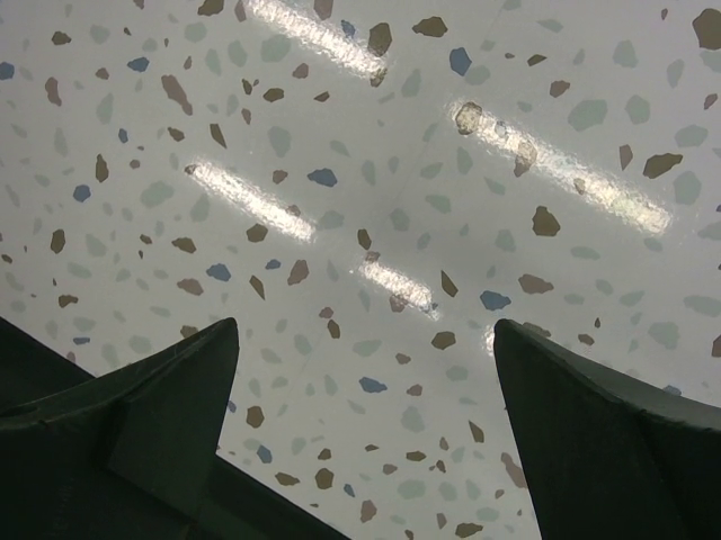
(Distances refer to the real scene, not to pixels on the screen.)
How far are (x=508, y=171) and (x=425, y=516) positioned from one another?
25.2 centimetres

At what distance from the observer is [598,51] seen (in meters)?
0.242

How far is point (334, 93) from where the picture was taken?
274mm

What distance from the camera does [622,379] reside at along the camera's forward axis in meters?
0.095

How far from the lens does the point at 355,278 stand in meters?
0.297

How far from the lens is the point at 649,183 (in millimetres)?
251

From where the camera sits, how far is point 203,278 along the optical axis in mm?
320

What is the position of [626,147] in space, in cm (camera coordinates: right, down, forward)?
(14.6, -7.3, 24.9)

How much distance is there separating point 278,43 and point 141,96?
105mm

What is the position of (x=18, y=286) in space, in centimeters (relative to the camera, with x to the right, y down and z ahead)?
(-28.4, 0.8, 35.4)

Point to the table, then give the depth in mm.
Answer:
(339, 147), 281 mm

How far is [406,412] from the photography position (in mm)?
310

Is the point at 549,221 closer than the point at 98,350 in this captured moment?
Yes

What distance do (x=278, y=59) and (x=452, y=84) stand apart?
0.360ft

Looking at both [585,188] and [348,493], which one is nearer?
[585,188]

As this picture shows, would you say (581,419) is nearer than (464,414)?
Yes

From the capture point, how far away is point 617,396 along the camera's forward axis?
8.4 centimetres

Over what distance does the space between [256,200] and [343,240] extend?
65mm
